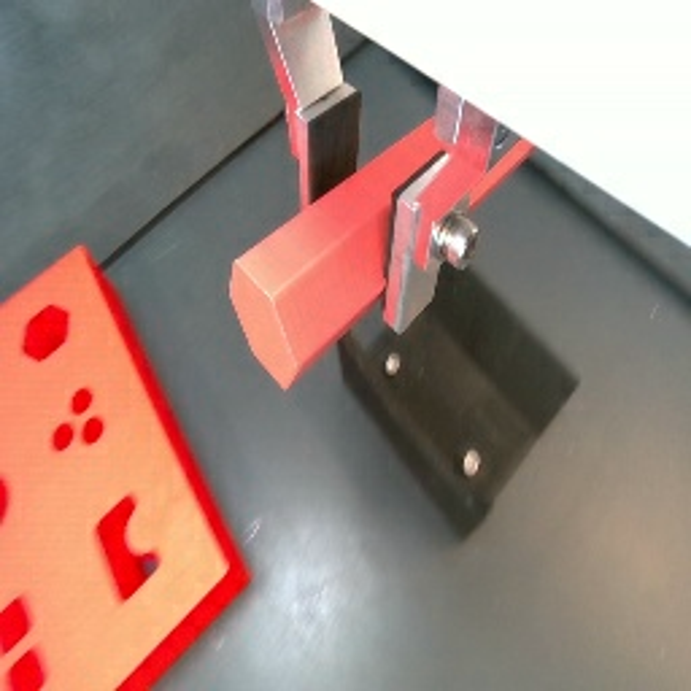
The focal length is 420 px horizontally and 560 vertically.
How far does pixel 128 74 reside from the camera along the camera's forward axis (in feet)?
1.180

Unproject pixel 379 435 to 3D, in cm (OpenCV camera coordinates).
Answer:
(3.0, 4.8, 30.7)

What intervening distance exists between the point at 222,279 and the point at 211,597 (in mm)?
197

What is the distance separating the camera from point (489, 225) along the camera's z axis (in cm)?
36.0

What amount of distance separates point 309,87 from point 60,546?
9.81 inches

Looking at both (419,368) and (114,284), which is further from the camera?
(114,284)

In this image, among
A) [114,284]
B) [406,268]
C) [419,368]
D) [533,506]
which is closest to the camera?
[406,268]

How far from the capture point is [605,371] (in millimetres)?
308

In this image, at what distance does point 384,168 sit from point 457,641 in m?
0.224

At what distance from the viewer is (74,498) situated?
0.260 m

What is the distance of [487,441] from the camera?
11.46 inches

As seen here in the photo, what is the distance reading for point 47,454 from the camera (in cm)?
27.1

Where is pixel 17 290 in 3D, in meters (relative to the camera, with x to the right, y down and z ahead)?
(-0.270, -0.037, 0.353)

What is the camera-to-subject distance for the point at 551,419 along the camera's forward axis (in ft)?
0.925

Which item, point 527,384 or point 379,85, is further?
point 379,85

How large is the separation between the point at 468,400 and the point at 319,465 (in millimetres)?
112

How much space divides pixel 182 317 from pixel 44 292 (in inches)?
3.92

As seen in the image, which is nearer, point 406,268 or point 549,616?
point 406,268

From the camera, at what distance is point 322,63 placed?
12.5 centimetres

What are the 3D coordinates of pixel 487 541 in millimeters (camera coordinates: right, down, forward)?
(98, 95, 277)

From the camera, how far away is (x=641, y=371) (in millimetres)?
305

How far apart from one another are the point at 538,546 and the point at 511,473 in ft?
0.123

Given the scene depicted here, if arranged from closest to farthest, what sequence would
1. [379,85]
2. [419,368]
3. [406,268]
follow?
[406,268], [419,368], [379,85]
